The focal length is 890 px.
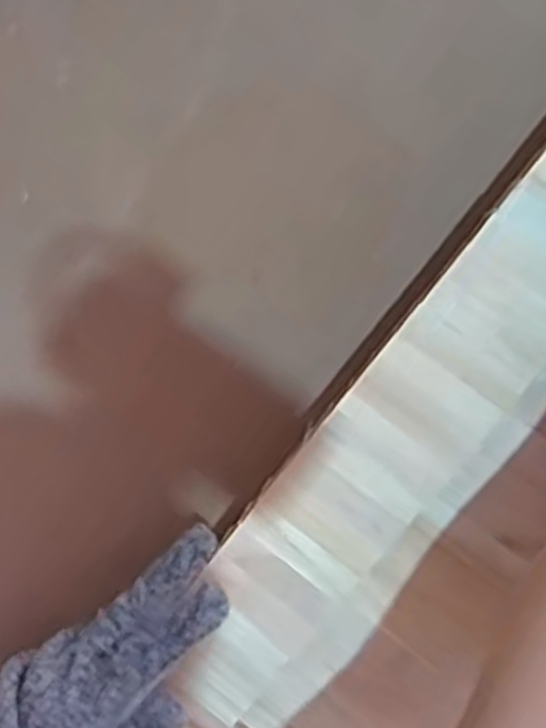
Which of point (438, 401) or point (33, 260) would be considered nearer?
point (438, 401)

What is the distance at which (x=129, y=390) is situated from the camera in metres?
0.425

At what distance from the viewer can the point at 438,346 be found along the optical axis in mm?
371

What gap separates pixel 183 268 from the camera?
412 millimetres

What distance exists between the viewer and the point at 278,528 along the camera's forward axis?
387 mm

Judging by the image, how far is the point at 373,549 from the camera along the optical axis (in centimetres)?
38.2

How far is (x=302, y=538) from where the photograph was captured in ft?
1.269

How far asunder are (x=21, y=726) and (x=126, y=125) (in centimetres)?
27.0

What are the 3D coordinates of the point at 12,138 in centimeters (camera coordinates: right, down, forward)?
(-12.4, -10.7, 40.8)

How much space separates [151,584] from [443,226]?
205 mm

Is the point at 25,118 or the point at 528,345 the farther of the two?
the point at 25,118

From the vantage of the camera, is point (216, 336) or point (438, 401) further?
point (216, 336)

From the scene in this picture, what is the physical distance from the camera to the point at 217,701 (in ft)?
1.317

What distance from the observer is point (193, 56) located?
39.7 cm

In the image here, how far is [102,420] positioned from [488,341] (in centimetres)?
18.2

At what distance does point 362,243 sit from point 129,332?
115 millimetres

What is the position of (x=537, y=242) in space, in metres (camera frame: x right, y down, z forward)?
(0.101, -0.047, 0.362)

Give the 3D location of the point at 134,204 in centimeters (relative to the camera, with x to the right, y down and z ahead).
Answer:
(-6.5, -7.4, 40.9)

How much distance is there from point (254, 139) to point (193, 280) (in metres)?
0.069

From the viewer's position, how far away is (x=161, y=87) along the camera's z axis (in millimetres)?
400

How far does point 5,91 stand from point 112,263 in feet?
0.313
